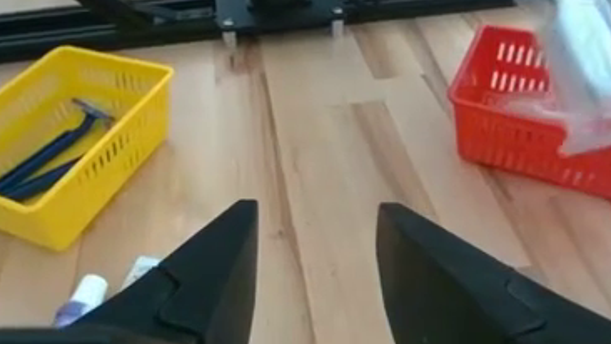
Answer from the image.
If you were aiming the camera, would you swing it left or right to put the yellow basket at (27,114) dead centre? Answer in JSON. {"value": "left"}
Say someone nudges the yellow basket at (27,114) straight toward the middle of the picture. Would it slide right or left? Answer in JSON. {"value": "right"}
